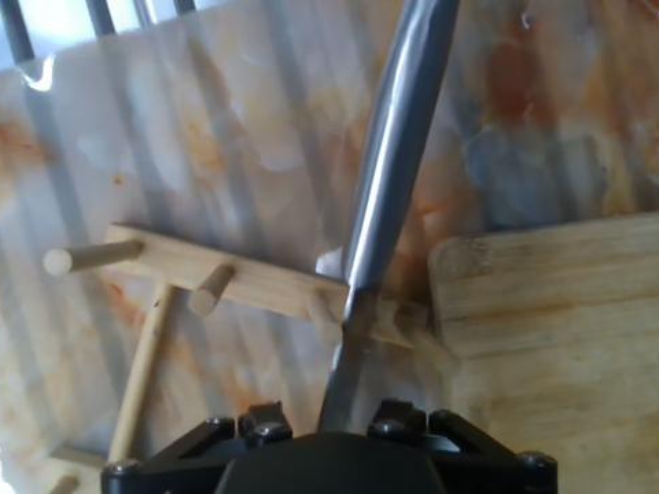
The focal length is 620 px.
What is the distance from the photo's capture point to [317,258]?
31.0 centimetres

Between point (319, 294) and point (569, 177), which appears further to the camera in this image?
point (569, 177)

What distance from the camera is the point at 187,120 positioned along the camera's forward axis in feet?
0.994

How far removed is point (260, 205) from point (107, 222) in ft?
0.241

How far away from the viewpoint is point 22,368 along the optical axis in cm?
30.3

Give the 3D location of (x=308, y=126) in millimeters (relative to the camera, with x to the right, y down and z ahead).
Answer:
(-11, -60, 307)

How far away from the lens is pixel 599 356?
11.96 inches

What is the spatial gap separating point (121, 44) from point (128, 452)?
7.74 inches

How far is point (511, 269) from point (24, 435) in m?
0.249

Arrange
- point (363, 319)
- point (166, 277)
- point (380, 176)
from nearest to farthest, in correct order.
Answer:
point (380, 176) → point (363, 319) → point (166, 277)

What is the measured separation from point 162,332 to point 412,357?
12.5 centimetres

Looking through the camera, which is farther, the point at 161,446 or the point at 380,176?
the point at 161,446

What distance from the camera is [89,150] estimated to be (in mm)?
301

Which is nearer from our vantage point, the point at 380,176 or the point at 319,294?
the point at 380,176

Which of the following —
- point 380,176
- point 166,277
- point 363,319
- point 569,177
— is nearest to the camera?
point 380,176

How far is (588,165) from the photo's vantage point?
0.317 metres

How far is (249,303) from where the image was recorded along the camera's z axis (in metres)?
0.294

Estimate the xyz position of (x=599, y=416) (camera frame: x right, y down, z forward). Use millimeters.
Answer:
(133, 83, 305)

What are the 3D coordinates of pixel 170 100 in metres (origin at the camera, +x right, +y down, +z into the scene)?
(-0.077, -0.071, 0.302)

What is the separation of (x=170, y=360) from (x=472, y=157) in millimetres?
181

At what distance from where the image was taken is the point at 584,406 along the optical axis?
30.4 centimetres

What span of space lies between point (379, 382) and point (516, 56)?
0.179m

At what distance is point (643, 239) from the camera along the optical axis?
0.303 meters
